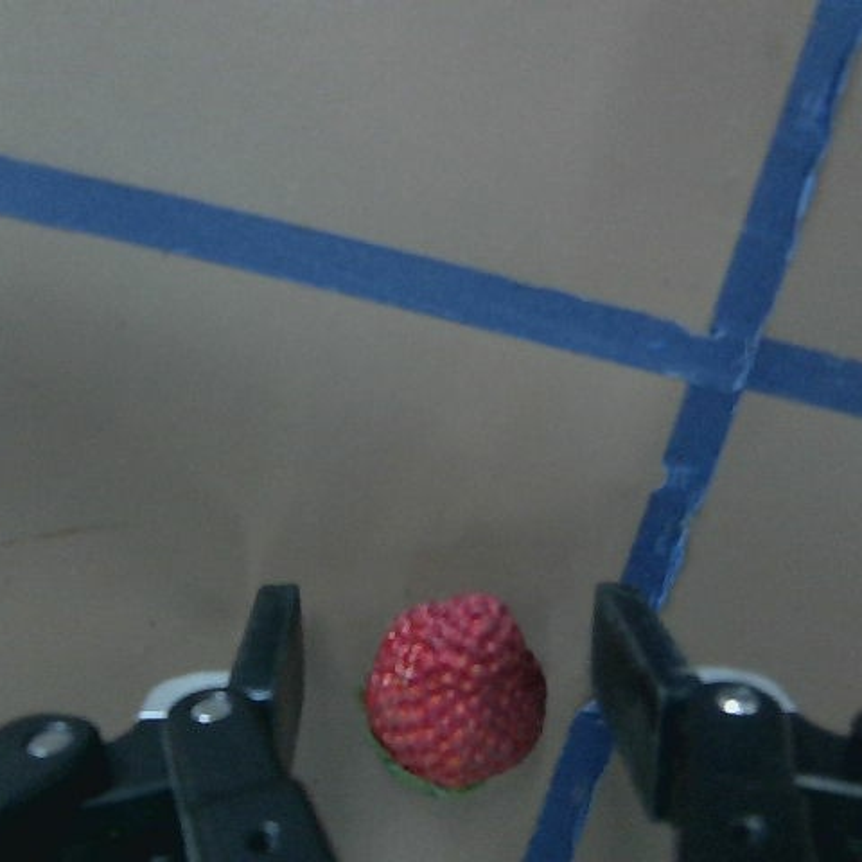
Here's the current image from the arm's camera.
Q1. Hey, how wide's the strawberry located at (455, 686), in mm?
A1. 30 millimeters

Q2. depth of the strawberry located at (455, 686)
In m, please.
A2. 0.136 meters

